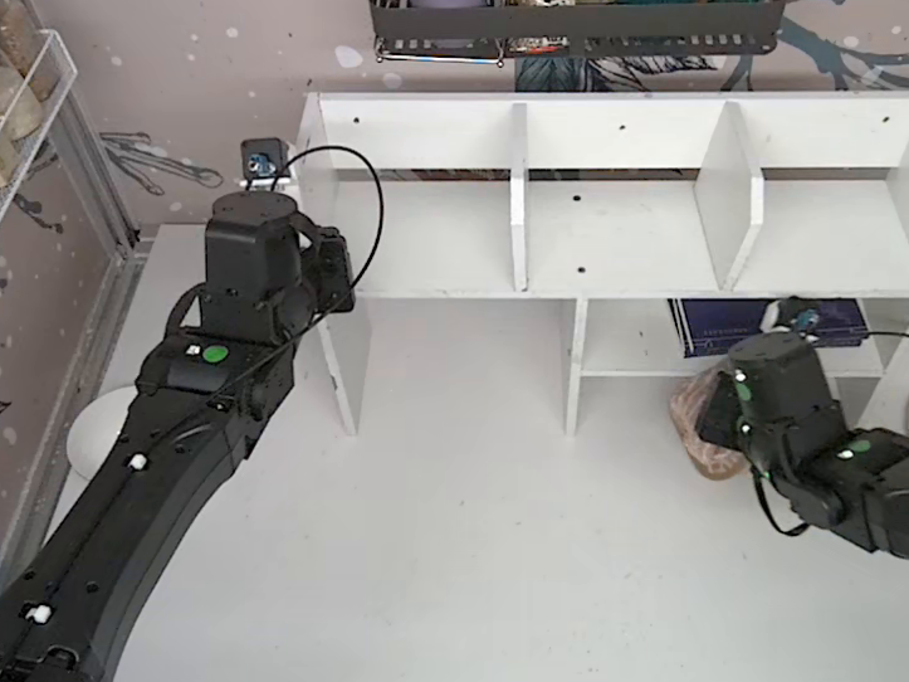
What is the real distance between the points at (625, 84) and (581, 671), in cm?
69.1
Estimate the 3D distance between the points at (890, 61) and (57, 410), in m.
1.105
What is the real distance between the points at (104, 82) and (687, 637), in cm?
90.6
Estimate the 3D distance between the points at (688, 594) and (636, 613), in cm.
5.6
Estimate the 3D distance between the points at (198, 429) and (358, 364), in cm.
56.0
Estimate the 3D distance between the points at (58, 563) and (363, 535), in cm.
51.3
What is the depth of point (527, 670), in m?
0.860
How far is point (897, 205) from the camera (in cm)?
90.1
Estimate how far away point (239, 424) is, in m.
0.564
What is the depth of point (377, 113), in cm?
85.8
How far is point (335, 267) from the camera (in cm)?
73.6
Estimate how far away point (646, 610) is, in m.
0.903
